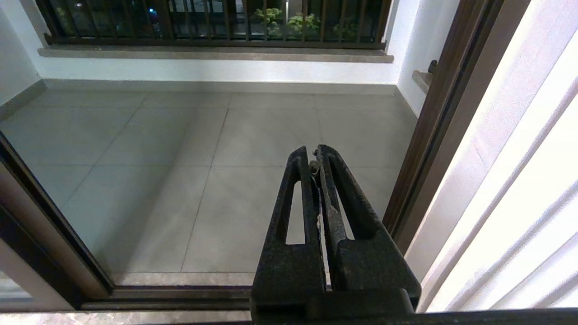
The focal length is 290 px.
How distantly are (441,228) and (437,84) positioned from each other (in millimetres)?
270

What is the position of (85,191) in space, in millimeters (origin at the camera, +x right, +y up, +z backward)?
(-910, -116, -1272)

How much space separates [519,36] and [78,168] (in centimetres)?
164.7

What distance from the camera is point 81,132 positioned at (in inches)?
61.60

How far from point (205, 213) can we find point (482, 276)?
38.78 inches

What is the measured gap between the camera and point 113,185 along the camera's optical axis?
1299mm

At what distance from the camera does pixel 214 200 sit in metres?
1.260

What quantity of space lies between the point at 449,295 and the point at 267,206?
788 mm

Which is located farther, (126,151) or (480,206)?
(126,151)

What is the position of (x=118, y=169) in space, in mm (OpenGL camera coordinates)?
(-820, -20, -1369)

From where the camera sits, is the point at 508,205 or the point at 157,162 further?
the point at 157,162

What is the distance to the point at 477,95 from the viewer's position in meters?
0.419

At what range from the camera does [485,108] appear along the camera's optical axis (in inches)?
16.58

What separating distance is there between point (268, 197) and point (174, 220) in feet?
1.304

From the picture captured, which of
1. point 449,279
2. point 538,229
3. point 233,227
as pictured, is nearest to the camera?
point 538,229

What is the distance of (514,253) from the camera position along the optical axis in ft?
1.447

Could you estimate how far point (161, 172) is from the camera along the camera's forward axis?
1.357 m

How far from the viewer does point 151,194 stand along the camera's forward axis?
4.163 feet

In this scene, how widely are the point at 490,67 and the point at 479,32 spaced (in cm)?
5.3

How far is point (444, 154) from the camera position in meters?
0.500

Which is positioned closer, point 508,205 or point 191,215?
point 508,205

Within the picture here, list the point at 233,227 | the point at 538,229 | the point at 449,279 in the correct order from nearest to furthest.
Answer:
1. the point at 538,229
2. the point at 449,279
3. the point at 233,227

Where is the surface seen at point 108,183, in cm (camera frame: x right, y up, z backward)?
(-83.0, -8.3, -131.2)
